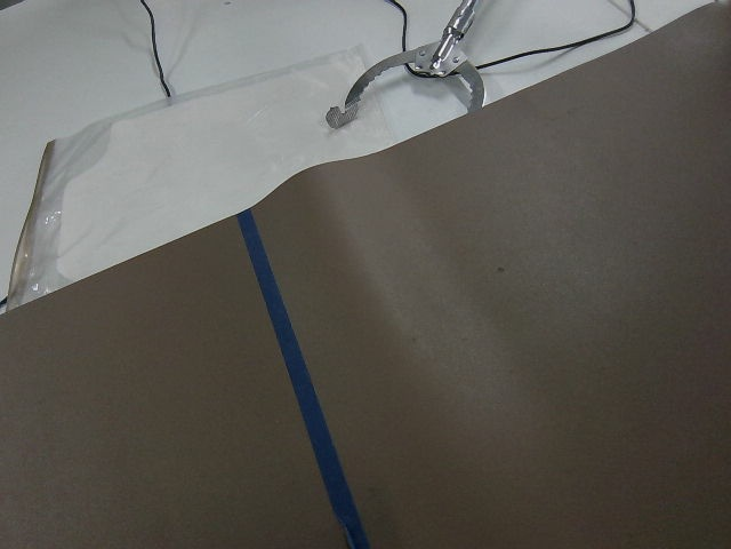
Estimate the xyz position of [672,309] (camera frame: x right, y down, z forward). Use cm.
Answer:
(14.9, 1.5, 25.8)

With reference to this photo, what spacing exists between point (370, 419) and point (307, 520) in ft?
0.174

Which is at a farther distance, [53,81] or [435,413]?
[53,81]

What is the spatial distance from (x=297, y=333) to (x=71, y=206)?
36.5 cm

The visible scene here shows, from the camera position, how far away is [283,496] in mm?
247

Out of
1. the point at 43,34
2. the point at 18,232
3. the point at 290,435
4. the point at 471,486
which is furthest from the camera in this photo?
the point at 43,34

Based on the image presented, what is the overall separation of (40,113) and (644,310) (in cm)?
67.6

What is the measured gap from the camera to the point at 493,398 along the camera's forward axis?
25.2 centimetres

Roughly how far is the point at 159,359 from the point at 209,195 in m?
0.241

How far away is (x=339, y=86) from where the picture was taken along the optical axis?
553 mm

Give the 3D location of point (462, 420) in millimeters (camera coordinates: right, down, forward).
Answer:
(45, 67, 250)

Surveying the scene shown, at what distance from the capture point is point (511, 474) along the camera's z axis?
23.4 cm

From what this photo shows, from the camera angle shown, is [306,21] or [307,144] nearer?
[307,144]

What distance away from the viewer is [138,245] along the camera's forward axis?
48.3 centimetres

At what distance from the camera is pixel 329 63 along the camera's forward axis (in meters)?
0.577

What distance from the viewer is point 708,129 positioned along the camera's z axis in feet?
1.014

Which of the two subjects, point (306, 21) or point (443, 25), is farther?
point (306, 21)

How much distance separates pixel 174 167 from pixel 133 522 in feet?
1.200

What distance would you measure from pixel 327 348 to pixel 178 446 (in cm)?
9.0

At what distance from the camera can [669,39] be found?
1.152ft

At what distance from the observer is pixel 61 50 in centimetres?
69.7

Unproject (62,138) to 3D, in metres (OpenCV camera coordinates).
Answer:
(-0.340, -0.155, 0.593)

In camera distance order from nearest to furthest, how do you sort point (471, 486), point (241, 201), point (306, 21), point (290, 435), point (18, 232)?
point (471, 486) → point (290, 435) → point (241, 201) → point (18, 232) → point (306, 21)
